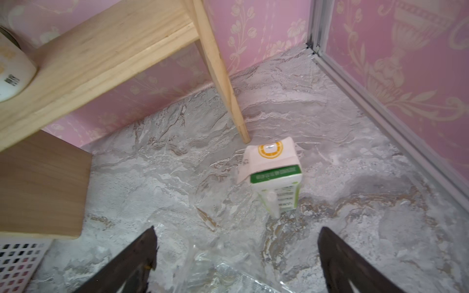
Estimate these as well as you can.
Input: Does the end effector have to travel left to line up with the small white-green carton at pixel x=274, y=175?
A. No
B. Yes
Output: A. No
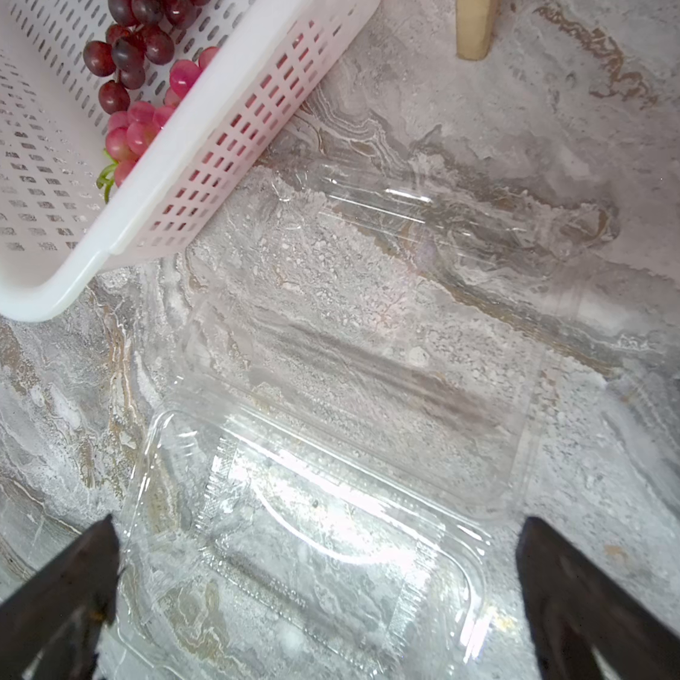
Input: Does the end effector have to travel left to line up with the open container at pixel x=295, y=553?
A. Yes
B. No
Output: A. Yes
